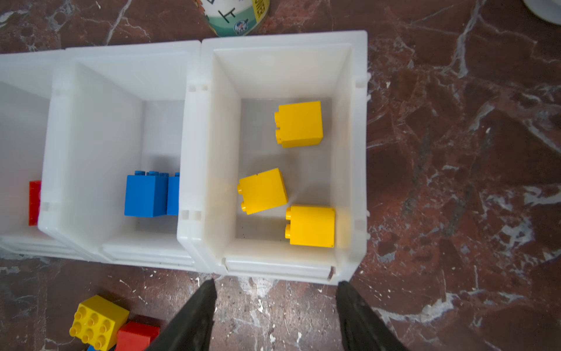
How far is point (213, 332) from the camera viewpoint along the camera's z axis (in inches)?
8.47

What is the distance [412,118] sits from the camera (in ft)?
0.664

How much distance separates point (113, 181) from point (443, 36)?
0.366 metres

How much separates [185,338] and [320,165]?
17.4 centimetres

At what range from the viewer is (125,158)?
215 millimetres

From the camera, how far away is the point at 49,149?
0.163 m

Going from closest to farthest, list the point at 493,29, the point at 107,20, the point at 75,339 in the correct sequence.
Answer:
the point at 493,29 < the point at 75,339 < the point at 107,20

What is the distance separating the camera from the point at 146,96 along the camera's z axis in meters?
0.227

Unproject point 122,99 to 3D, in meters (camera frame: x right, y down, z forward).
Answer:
(-0.159, -0.076, 0.208)

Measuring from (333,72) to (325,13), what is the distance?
0.105 meters

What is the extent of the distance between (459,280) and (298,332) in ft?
0.533

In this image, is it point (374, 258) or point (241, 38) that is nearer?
point (241, 38)

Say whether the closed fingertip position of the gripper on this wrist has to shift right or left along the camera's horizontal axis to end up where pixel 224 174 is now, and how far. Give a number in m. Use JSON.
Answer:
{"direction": "left", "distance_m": 0.043}

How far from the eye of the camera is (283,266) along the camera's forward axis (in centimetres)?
16.7

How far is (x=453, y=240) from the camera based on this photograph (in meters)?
0.191

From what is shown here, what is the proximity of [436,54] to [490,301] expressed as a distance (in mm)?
229

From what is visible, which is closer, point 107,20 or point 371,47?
point 371,47

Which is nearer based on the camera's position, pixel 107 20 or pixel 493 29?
pixel 493 29

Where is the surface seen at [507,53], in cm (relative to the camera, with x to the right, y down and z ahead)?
(23.0, -11.4, 19.5)

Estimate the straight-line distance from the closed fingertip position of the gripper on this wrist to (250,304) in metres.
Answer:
0.143

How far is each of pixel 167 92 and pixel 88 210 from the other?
0.428 feet

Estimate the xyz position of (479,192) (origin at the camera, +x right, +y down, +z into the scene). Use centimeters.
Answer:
(19.9, 1.4, 19.0)

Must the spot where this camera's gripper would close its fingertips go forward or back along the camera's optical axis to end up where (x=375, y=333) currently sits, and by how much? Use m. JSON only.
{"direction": "back", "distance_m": 0.032}

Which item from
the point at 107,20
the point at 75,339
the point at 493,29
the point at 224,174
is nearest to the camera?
the point at 224,174

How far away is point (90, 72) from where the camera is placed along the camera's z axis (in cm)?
17.5

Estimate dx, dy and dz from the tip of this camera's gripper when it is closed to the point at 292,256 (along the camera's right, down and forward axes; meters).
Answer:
(0.017, 0.015, 0.078)

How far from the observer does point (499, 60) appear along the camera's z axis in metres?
0.195
